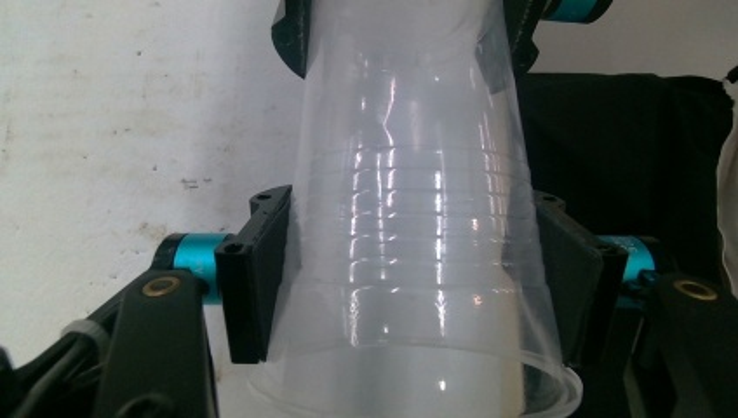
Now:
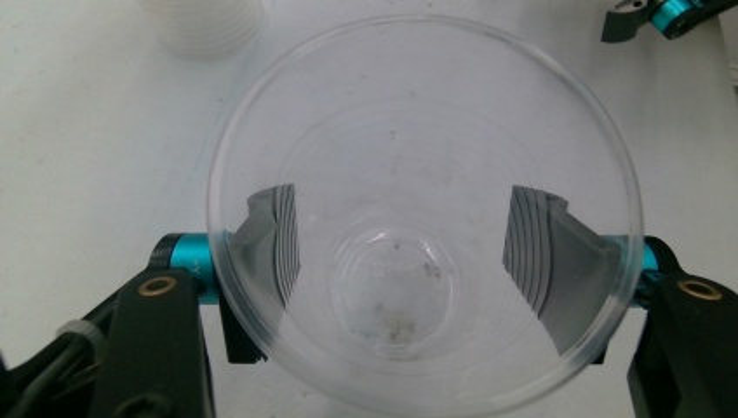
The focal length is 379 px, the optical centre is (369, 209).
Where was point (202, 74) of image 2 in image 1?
out of view
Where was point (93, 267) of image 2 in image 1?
out of view
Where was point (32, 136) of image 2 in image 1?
out of view
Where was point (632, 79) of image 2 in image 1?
out of view
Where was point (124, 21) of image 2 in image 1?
out of view
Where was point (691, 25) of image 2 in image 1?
moved
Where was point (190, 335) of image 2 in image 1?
on the gripper
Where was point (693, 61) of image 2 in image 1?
out of view
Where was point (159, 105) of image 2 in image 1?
out of view
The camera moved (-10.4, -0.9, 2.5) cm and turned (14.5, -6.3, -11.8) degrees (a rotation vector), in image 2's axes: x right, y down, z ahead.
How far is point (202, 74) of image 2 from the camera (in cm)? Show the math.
In image 1: out of view, so can't triangulate
Depth ≈ 23.8 cm
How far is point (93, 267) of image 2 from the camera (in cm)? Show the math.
In image 1: out of view, so can't triangulate
Depth ≈ 18.6 cm
